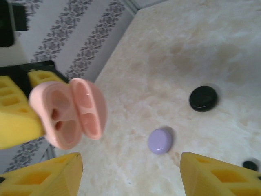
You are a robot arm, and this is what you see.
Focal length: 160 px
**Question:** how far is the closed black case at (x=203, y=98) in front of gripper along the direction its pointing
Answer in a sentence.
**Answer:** Projected onto the approach axis, the distance from the fingertips to the closed black case at (x=203, y=98) comes to 7.1 in.

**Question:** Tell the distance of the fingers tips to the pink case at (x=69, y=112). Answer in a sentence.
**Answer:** The separation between the fingertips and the pink case at (x=69, y=112) measures 2.1 in.

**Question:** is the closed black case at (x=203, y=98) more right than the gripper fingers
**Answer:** Yes

